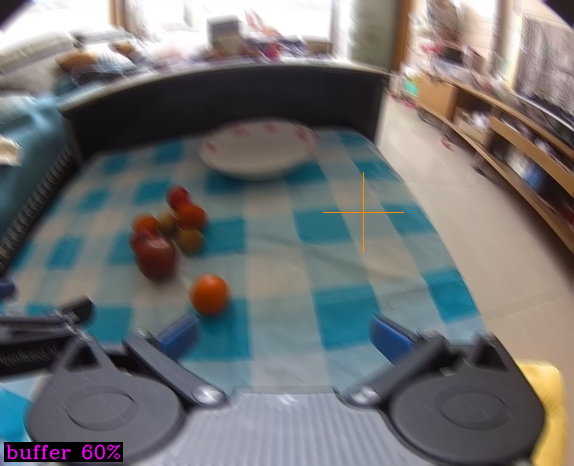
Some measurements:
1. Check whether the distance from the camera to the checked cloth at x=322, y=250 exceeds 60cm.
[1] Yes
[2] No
[2] No
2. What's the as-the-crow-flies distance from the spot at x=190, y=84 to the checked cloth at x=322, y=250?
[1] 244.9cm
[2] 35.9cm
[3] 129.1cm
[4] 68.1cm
[2] 35.9cm
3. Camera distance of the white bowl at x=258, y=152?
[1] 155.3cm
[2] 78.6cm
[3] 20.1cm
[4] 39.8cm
[4] 39.8cm
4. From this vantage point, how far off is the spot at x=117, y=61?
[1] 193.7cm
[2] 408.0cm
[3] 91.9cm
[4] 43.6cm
[3] 91.9cm
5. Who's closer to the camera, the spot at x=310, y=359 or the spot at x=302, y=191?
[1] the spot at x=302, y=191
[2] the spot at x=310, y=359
[2] the spot at x=310, y=359
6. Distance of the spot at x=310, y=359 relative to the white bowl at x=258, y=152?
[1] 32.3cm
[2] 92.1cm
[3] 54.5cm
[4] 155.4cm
[1] 32.3cm
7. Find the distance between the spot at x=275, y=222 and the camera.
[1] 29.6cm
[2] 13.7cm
[1] 29.6cm
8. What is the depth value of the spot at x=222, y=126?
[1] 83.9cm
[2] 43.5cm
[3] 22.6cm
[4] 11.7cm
[2] 43.5cm
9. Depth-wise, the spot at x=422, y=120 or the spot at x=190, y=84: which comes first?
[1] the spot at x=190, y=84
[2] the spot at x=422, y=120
[1] the spot at x=190, y=84
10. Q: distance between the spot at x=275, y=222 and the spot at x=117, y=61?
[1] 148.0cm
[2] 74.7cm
[1] 148.0cm
